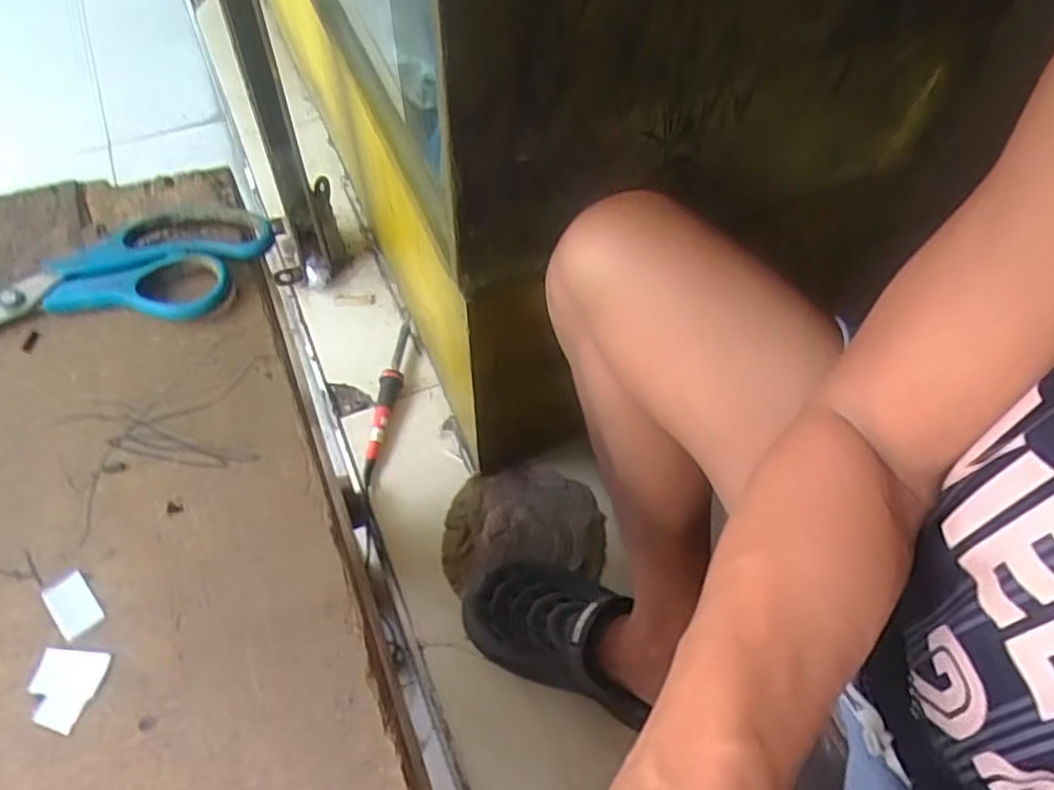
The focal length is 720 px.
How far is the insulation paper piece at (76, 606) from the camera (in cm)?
29.0
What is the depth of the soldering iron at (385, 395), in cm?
91.8
